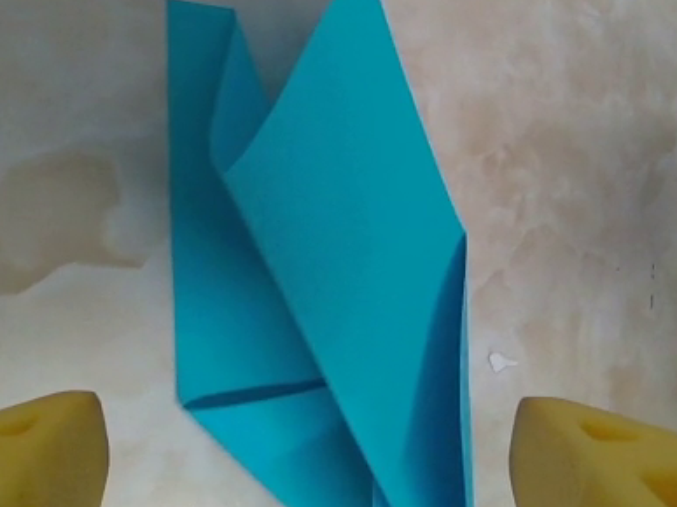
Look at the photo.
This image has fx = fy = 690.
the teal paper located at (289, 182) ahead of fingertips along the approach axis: 0.05 meters
